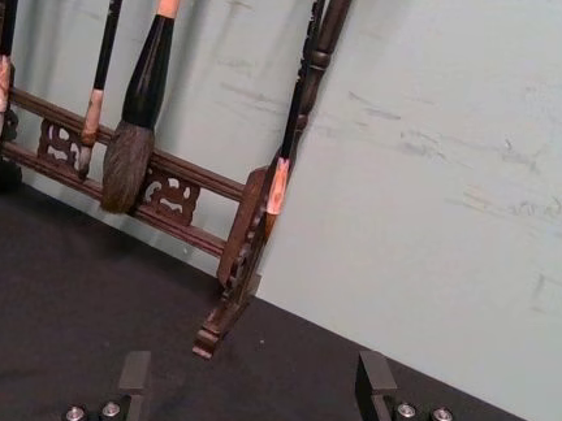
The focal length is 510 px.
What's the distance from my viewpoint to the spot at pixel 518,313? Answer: 37.1 centimeters
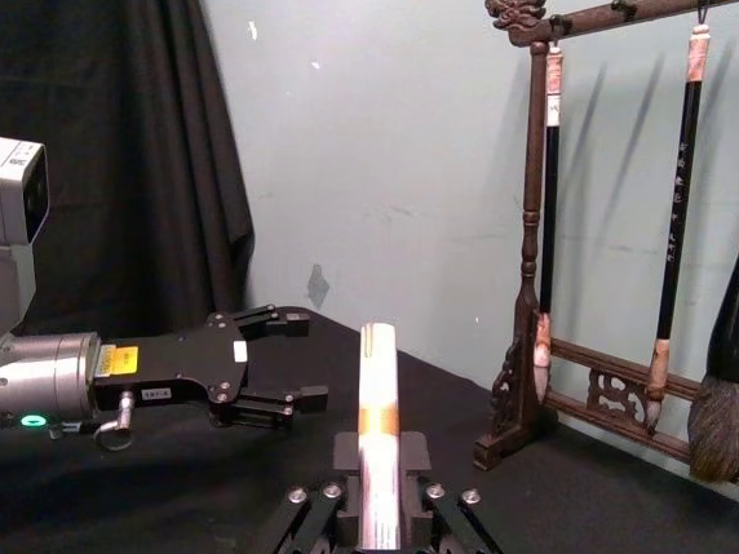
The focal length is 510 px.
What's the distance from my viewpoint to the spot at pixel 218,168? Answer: 92.0 centimeters
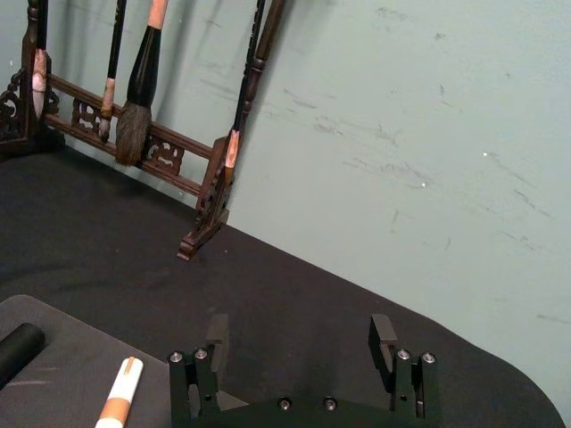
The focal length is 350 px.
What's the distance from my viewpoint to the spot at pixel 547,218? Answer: 34.1 centimeters
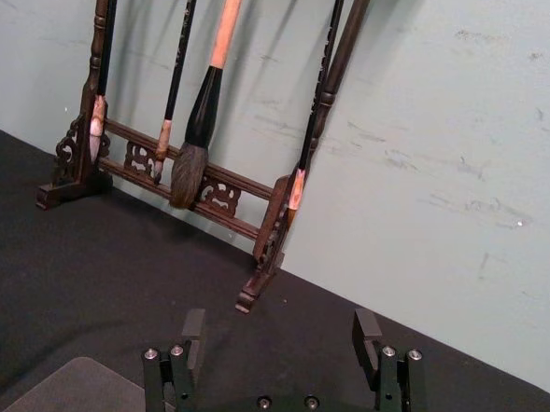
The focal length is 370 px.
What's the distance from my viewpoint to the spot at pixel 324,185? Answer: 38.6 centimeters
